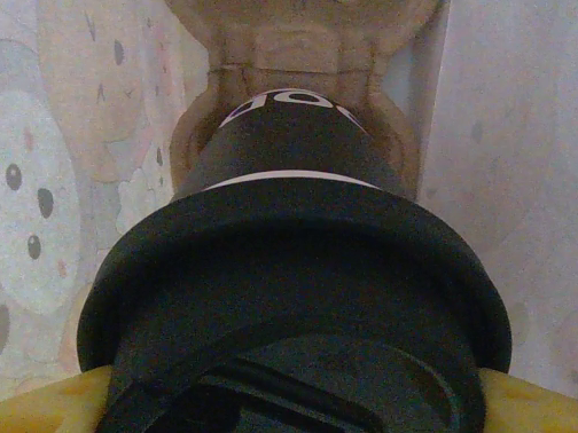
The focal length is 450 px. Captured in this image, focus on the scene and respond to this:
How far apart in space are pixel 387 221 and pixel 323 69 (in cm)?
11.3

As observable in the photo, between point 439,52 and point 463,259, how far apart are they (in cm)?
12.1

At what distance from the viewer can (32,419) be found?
7.1 cm

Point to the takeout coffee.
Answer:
(290, 289)

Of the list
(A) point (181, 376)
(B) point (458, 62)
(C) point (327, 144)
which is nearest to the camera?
(A) point (181, 376)

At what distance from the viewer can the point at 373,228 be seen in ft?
0.237

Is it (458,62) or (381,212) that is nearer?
(381,212)

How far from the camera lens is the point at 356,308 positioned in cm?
6.6

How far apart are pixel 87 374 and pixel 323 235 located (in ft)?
0.173

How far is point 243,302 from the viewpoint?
0.217 feet

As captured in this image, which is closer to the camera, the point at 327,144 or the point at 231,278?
the point at 231,278

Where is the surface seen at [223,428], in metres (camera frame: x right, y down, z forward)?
(-0.011, 0.037, 0.077)

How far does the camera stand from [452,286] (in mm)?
80

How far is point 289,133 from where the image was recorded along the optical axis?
110 millimetres

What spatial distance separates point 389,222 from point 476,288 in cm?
2.2

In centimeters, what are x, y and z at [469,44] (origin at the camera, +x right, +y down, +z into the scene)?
(6.1, -5.8, 15.2)

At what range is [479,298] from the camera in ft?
0.266

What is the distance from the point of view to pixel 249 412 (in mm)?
74
